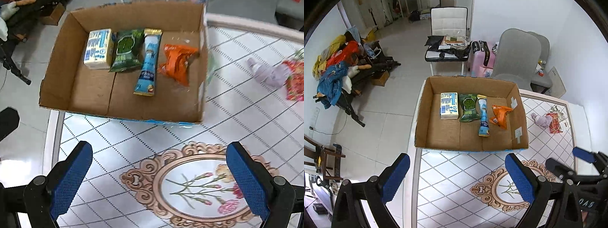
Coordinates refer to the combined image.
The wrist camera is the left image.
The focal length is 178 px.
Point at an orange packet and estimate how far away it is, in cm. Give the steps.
Location: (177, 63)
Opposite edges: (173, 79), (182, 44)
Span in the image = sqrt((182 - 173)**2 + (79 - 44)**2) = 36 px
Actual span ~ 8.0 cm
Distance from the camera = focal length * actual span / span in the image = 178 * 8.0 / 36 = 39.6 cm
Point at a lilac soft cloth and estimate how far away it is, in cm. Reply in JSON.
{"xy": [268, 73], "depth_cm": 35.2}
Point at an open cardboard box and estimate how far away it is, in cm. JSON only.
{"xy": [59, 68], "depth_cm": 38.4}
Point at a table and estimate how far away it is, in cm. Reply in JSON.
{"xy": [261, 117], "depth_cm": 36.4}
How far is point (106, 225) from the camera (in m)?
0.342
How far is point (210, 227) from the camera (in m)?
0.313
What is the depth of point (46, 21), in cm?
147.3
